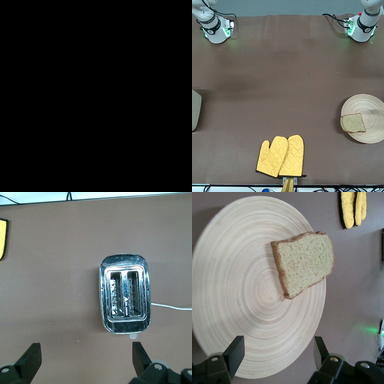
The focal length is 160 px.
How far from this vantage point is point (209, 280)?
0.640 feet

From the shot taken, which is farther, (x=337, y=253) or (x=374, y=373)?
(x=337, y=253)

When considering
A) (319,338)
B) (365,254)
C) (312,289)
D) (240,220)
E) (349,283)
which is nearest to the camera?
(319,338)

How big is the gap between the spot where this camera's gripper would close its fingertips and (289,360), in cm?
16.5

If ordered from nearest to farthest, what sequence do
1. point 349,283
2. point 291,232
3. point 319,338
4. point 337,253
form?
point 319,338 < point 291,232 < point 337,253 < point 349,283

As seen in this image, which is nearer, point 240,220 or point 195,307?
point 195,307

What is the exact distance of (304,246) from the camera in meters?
0.308

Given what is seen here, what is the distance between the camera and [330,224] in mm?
485

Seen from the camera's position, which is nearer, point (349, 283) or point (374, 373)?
point (374, 373)

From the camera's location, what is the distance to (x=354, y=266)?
653 millimetres

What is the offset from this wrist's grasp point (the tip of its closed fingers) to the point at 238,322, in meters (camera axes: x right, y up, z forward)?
(-0.068, 0.009, 0.078)

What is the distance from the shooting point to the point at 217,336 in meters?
0.208

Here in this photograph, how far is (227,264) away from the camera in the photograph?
21.9 cm

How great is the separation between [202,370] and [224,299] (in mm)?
124

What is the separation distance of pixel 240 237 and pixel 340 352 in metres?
0.560

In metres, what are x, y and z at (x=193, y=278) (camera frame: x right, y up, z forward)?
(-0.107, 0.011, 0.174)

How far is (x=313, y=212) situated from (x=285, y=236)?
17.1cm

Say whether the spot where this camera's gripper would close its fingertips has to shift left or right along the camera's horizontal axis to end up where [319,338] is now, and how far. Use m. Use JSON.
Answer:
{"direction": "right", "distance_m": 0.040}

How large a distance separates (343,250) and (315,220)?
0.196 metres

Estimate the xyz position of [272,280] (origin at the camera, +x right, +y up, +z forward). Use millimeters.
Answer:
(-30, 13, 300)

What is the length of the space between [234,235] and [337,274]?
1.341 feet

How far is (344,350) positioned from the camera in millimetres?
620

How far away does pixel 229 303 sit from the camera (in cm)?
22.7

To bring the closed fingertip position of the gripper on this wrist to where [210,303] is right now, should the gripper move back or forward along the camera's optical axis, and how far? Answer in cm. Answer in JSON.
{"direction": "forward", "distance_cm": 3.5}

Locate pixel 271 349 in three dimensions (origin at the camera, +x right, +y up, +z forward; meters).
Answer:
(-0.032, -0.116, 0.289)

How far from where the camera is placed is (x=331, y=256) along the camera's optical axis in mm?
354

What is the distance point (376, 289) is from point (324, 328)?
0.664m
